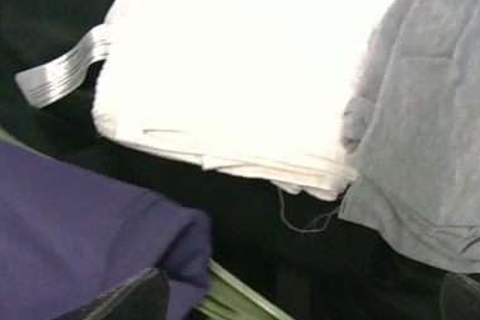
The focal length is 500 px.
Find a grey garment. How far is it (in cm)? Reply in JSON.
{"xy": [471, 121], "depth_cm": 37.7}
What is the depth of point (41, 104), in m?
0.359
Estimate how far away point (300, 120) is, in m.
0.331
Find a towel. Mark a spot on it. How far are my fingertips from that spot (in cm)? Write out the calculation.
Where the fingertips would meet: pixel (302, 287), depth ≈ 14.9 cm
Towel: pixel (248, 13), depth ≈ 34.5 cm
Forward = object depth − fingertip depth = 34.5 − 14.9 = 19.6 cm
Right of the fingertips ≈ -4.0 cm
Down from the fingertips ≈ -16.5 cm
Straight-line distance = √(forward² + right² + down²) = √(19.6² + (-4.0)² + (-16.5)²) = 25.9 cm
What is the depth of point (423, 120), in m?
0.347
